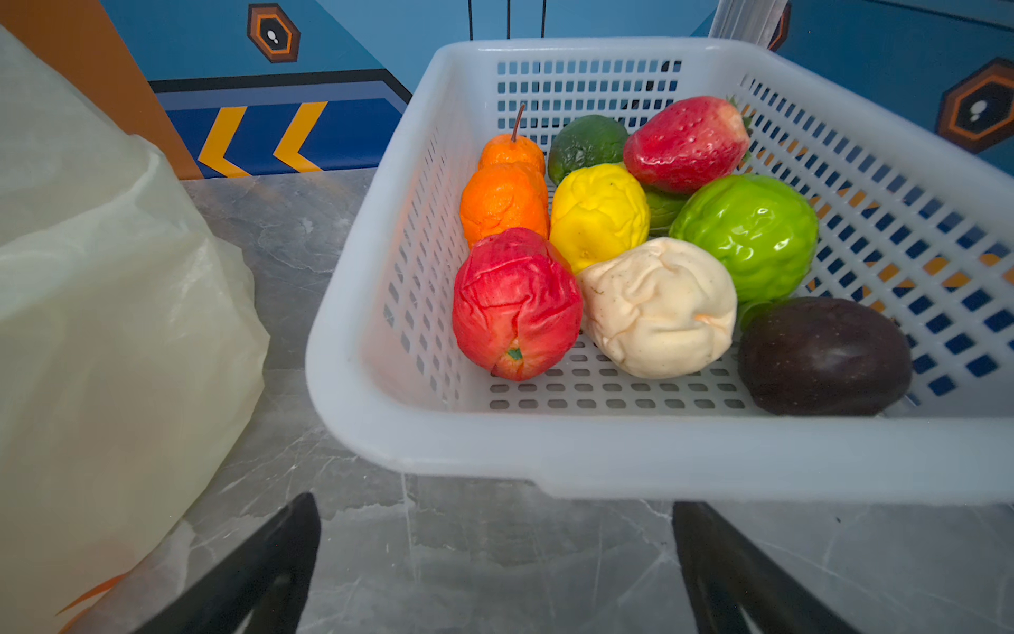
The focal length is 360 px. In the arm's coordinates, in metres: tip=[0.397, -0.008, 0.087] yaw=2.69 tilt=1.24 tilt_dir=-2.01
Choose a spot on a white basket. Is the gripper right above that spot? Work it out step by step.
White basket: at (603, 456)
Where the gripper would land: (492, 510)
Gap right in the picture: about 0.025 m
Gap up in the picture: about 0.002 m
Picture right, in the arm's axes = (cos(yaw), sin(yaw)) = (cos(2.69), sin(2.69)) = (-0.900, 0.436)
Picture up, in the arm's axes = (-sin(yaw), cos(yaw)) = (-0.436, -0.900)
Move = gap right * picture right + gap up * picture up = 0.025 * (-0.900, 0.436) + 0.002 * (-0.436, -0.900) = (-0.023, 0.009) m
Goal = tip + move = (0.397, -0.008) + (-0.023, 0.009) = (0.374, 0.001) m
Length of the move = sqrt((-0.023)^2 + 0.009^2) = 0.025 m
Lined up (within 0.02 m)? 0.025 >= 0.02, so no
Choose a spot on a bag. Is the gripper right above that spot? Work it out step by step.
Bag: at (99, 329)
Where the gripper would land: (492, 510)
Gap right in the picture: about -0.122 m
Gap up in the picture: about 0.043 m
Picture right, in the arm's axes = (cos(yaw), sin(yaw)) = (cos(2.69), sin(2.69)) = (-0.900, 0.436)
Picture up, in the arm's axes = (-sin(yaw), cos(yaw)) = (-0.436, -0.900)
Move = gap right * picture right + gap up * picture up = -0.122 * (-0.900, 0.436) + 0.043 * (-0.436, -0.900) = (0.091, -0.092) m
Goal = tip + move = (0.397, -0.008) + (0.091, -0.092) = (0.488, -0.100) m
Length of the move = sqrt(0.091^2 + (-0.092)^2) = 0.129 m
Lined up (within 0.02 m)? 0.129 >= 0.02, so no
